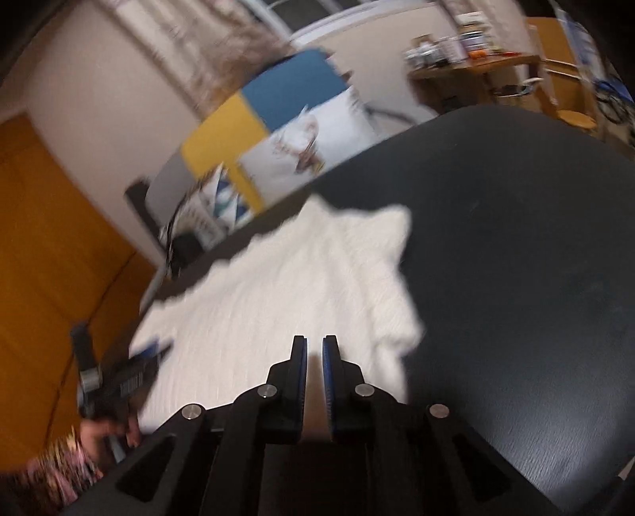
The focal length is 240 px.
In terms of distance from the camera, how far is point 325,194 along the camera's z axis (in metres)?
0.351

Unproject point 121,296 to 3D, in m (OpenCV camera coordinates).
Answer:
(-1.237, 0.116, 1.223)

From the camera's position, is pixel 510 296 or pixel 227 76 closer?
pixel 510 296

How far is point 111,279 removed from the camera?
3.894 ft

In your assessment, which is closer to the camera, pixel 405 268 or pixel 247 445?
pixel 247 445

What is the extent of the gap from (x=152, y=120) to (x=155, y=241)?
70.9 centimetres

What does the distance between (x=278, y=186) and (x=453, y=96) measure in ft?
3.318

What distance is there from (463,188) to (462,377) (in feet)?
0.584

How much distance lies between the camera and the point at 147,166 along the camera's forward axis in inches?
42.73

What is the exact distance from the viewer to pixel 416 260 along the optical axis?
7.00 inches

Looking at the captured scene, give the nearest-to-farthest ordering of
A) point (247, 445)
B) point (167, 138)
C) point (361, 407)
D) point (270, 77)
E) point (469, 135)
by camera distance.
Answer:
point (247, 445)
point (361, 407)
point (469, 135)
point (270, 77)
point (167, 138)

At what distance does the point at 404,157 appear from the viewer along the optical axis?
295mm

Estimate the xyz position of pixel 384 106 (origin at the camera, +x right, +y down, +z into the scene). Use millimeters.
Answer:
(221, -530, 594)

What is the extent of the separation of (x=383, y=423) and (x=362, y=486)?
59 millimetres

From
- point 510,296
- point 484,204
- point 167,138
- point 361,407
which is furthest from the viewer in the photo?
point 167,138

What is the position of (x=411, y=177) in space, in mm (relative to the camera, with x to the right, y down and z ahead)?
(116, -118, 253)

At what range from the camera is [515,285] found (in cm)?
11.4

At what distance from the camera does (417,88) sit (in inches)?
34.77

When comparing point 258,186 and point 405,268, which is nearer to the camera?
point 405,268

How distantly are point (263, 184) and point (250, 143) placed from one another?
0.214 m

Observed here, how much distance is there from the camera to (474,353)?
0.110 meters

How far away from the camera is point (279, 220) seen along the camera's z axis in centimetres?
37.0

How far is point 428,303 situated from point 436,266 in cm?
3.2
